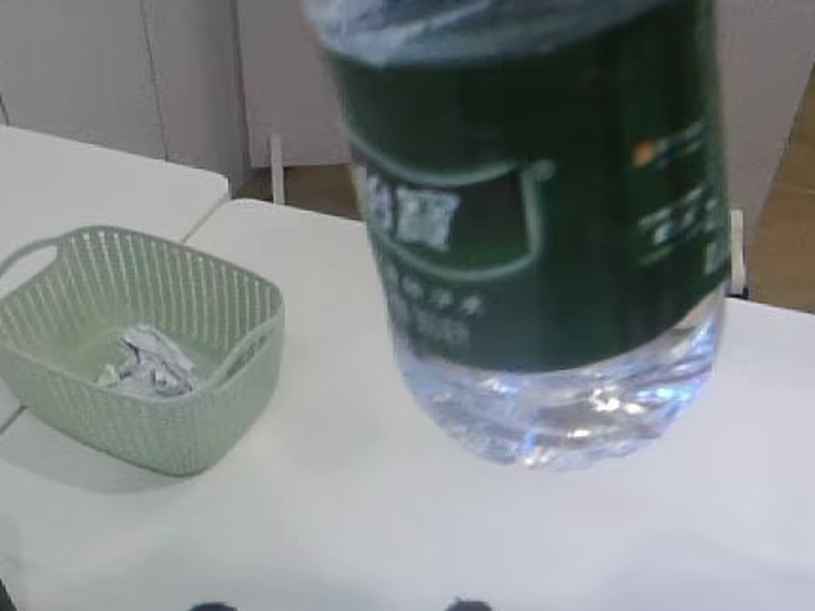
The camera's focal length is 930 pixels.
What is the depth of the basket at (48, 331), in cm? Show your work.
Actual size ~ 17.1 cm
Opposite edges: (83, 443), (165, 241)
Size in pixels = sqrt((165 - 83)**2 + (443 - 241)**2) = 218 px
Depth = focal length * actual size / size in pixels = 930 * 17.1 / 218 = 72.9 cm
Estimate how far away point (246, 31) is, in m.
1.878
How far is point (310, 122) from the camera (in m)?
2.022
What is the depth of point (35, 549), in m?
0.630
